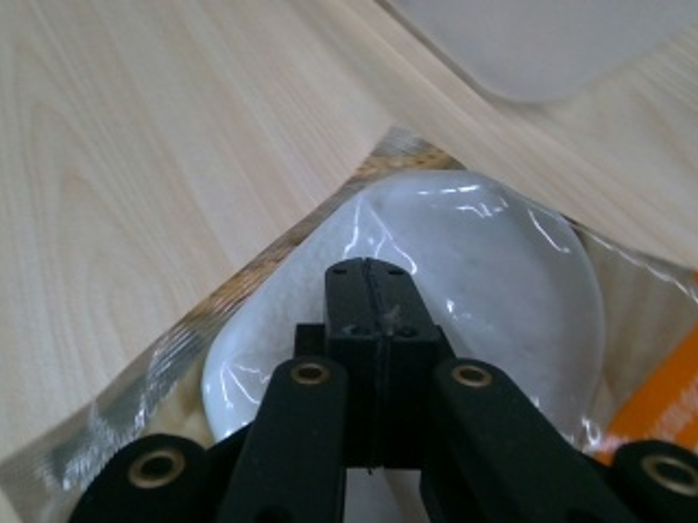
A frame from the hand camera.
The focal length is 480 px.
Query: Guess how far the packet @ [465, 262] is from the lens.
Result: 122 mm or so.
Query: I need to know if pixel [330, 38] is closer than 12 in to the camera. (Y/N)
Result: Y
